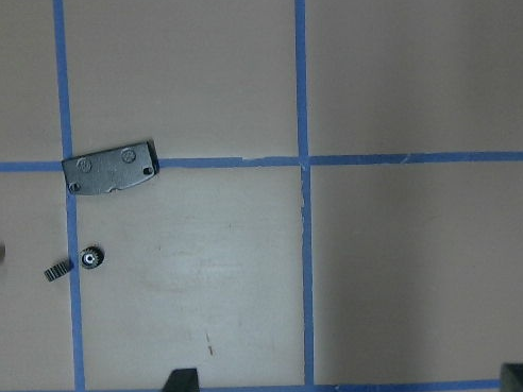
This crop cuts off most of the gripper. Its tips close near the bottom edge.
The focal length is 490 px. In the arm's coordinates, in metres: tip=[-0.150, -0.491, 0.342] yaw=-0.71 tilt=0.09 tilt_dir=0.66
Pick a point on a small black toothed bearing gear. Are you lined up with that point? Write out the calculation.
Small black toothed bearing gear: at (90, 255)
Where the gripper would land: (317, 246)
Gap right in the image ≈ -0.229 m
Gap up in the image ≈ -0.002 m
Image right, in the arm's axes = (cos(yaw), sin(yaw)) = (cos(-0.71), sin(-0.71)) = (0.758, -0.652)
Image up, in the arm's axes = (-sin(yaw), cos(yaw)) = (0.652, 0.758)
Move = gap right × image right + gap up × image up = -0.229 × (0.758, -0.652) + (-0.002) × (0.652, 0.758) = (-0.175, 0.148) m
New position = tip + move = (-0.150, -0.491) + (-0.175, 0.148) = (-0.325, -0.343) m
Length of the move = √((-0.175)² + 0.148²) = 0.229 m
Lined up (within 0.02 m)? 0.229 ≥ 0.02, so no
